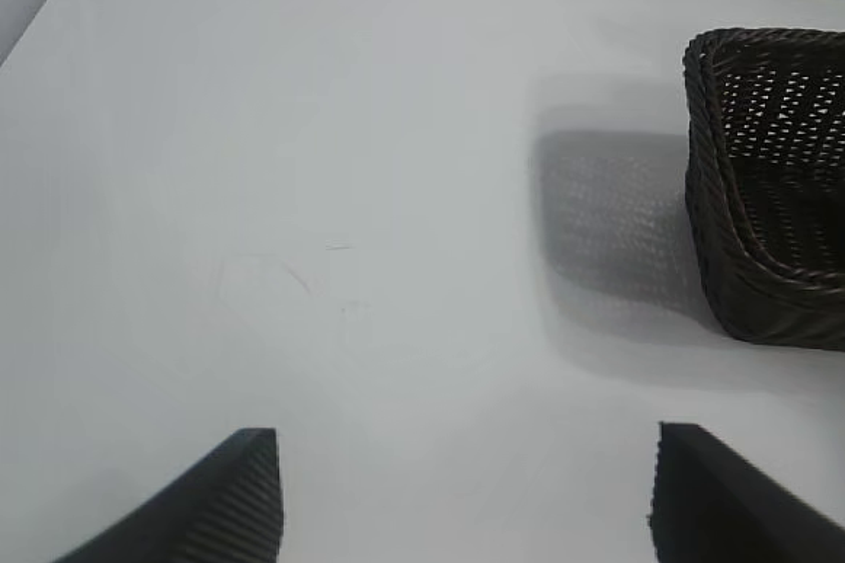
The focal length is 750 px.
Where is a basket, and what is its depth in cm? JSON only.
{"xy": [812, 120], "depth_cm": 49.2}
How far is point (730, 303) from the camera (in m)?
0.414
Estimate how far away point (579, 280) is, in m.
0.456
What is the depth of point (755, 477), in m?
0.103
